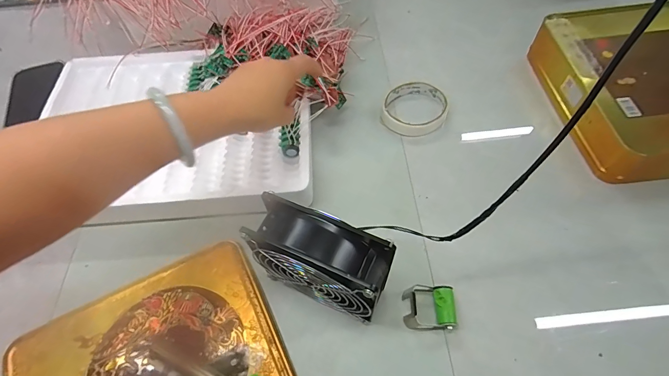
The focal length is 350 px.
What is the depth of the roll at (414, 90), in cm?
46.7
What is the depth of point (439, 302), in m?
0.329
